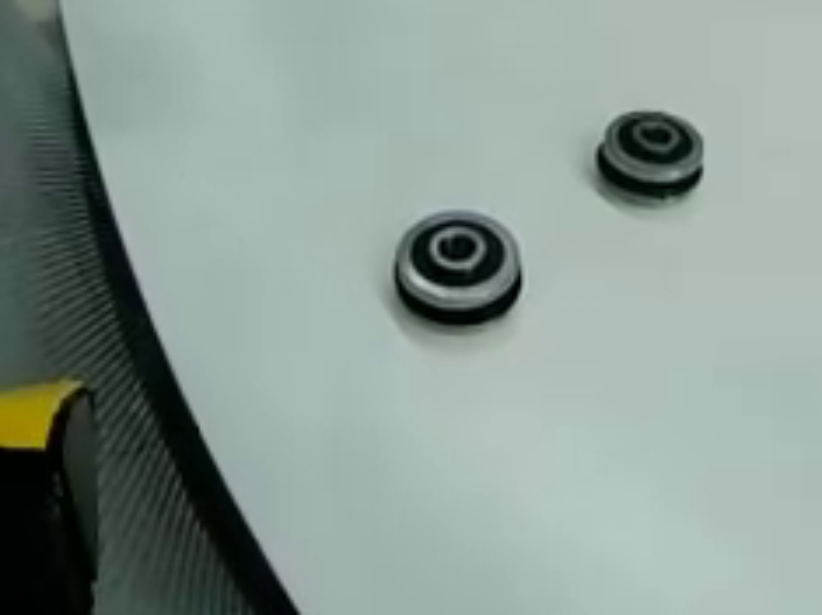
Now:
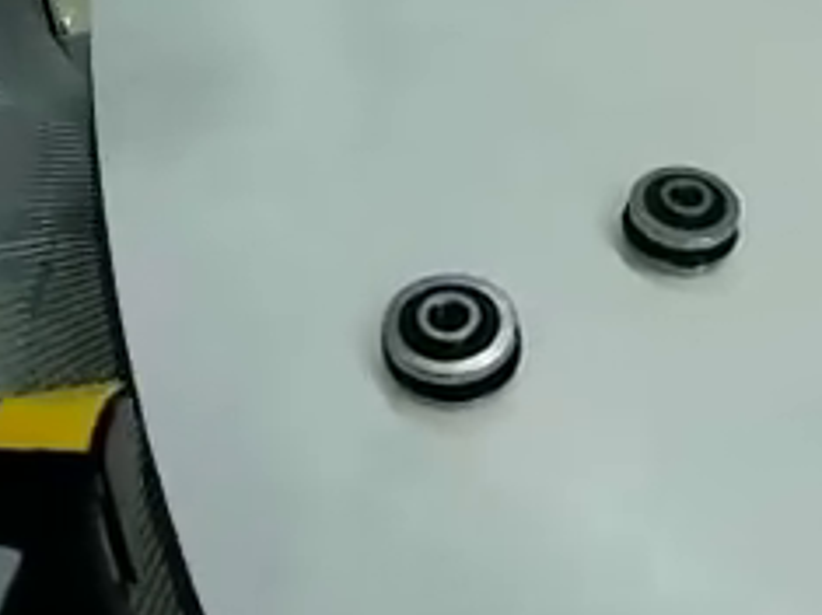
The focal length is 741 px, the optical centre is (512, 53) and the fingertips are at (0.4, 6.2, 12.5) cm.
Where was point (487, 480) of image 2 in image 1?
[503, 395]
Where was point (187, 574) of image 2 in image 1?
[230, 505]
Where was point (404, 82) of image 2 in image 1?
[378, 45]
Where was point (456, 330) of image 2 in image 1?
[464, 260]
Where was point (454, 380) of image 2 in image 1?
[465, 305]
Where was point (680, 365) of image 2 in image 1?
[661, 285]
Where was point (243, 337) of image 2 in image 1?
[258, 281]
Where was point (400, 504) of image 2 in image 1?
[418, 429]
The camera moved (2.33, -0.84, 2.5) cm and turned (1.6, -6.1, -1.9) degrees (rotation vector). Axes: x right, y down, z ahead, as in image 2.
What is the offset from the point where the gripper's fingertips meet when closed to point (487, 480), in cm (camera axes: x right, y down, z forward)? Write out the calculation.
Match in image 1: (503, 395)
Lens distortion: large, but it mostly cancels out here
Without the rotation = (503, 395) rotated by (-1.6, 6.1, 1.9) degrees = (571, 423)
Parallax in x = 571 - 487 = 84 px
Pixels from centre = 571 - 512 = 59 px
Depth = (focal length * move right - pixels from centre * move ahead) / parallax = (741 * 2.33 - 59 * 2.5) / 84 = (1726.53 - 147.5) / 84 = 1579.03 / 84 = 18.8 cm
Right of the camera ~ -0.7 cm
Down from the camera ~ 12.3 cm
From the fingertips = (right, down, depth) - fingertips = (-0.7, 12.3, 18.8) - (0.4, 6.2, 12.5) = (-1.1, 6.1, 6.3) cm
Between the fingers? no
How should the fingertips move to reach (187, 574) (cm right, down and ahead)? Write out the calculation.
Match in image 1: (230, 505)
Lens distortion: too large to triangulate
Depth by eye ~ 15.0 cm
Right of the camera ~ -8.9 cm
Down from the camera ~ 14.2 cm
From the fingertips = (right, down, depth) - fingertips = (-8.9, 14.2, 15.0) - (0.4, 6.2, 12.5) = (-9.3, 8.0, 2.5) cm
Between the fingers? no
